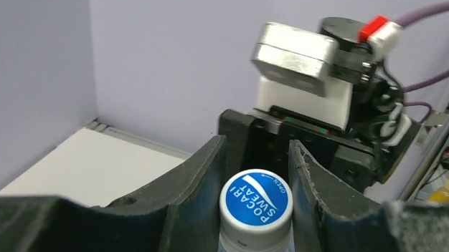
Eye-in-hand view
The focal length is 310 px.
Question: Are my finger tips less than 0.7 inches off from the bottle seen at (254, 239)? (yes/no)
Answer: no

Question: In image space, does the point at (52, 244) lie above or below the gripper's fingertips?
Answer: below

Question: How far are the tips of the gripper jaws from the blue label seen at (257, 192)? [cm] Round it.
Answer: 3 centimeters

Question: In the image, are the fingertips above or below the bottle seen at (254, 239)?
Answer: above

